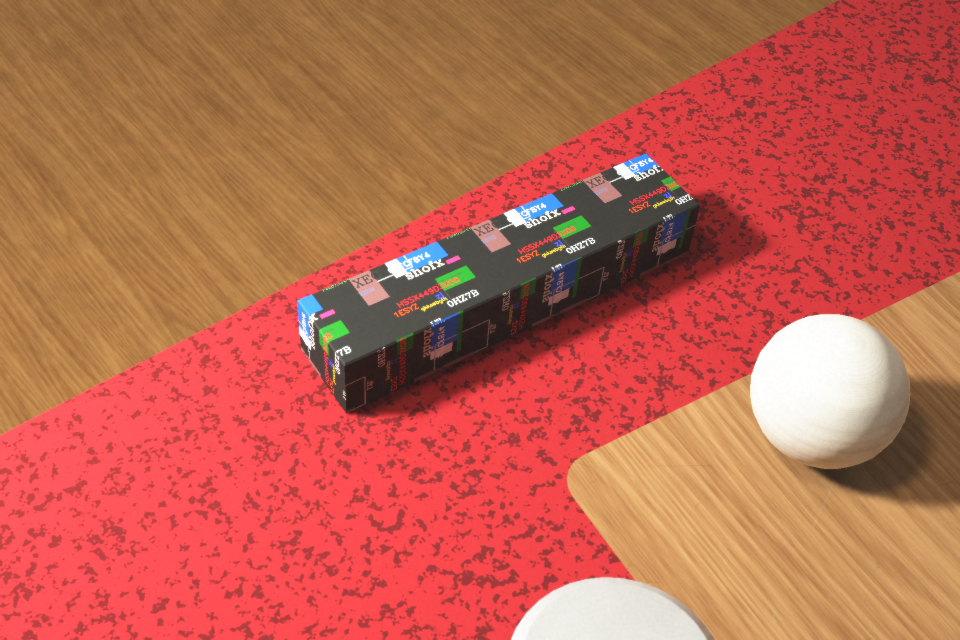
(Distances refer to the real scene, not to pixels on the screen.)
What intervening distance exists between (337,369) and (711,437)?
0.170 meters

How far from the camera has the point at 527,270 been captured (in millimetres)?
592

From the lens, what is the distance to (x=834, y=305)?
0.637m

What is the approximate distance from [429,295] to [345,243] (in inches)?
53.32

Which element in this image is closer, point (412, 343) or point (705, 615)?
point (705, 615)

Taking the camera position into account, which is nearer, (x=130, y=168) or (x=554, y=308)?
(x=554, y=308)

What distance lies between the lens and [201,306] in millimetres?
1822

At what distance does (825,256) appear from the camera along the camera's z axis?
65.9 cm

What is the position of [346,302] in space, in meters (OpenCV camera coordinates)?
(-0.059, -0.008, 0.573)

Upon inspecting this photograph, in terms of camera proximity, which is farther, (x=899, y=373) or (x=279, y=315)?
(x=279, y=315)

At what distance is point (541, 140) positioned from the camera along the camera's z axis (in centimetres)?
209.0

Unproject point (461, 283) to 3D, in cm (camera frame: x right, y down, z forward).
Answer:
(-0.8, -1.7, 58.4)

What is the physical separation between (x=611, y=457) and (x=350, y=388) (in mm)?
119

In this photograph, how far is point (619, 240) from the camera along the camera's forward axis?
60.8cm

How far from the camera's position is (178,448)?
1.841ft

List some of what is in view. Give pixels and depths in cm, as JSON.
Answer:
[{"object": "ball", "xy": [830, 391], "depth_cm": 52.6}]

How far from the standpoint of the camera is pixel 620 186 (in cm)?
63.2

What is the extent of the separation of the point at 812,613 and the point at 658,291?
0.180 metres
